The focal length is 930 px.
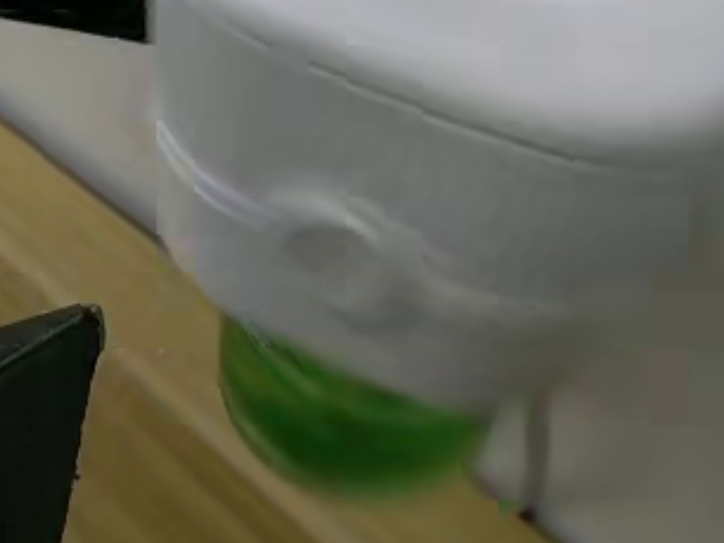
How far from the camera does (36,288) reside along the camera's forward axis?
422mm

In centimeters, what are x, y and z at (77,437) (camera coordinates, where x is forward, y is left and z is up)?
(9.6, 3.0, -1.7)

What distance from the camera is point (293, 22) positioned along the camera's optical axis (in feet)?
0.254

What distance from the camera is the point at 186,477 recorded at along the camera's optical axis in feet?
1.176

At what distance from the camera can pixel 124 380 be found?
38.7 cm

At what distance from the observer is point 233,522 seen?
1.139 ft

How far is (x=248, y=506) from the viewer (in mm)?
351

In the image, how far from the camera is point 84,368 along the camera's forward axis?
9.5cm

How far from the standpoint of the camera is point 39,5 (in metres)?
0.143

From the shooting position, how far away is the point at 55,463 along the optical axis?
88 mm
